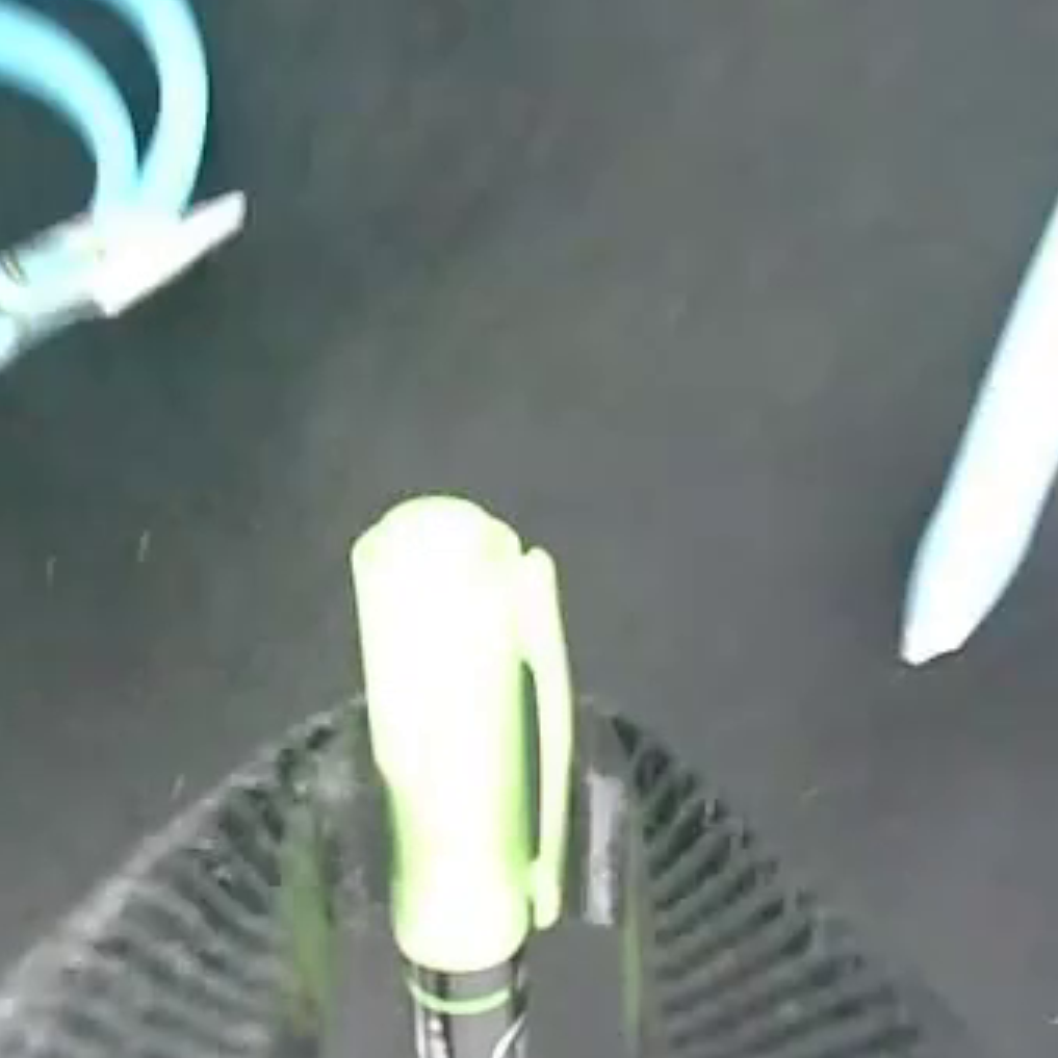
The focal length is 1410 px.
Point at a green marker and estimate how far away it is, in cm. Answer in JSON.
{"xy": [460, 603], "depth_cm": 11.8}
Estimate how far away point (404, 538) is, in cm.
11.9
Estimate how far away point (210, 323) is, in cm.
20.9
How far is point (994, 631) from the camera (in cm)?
22.8
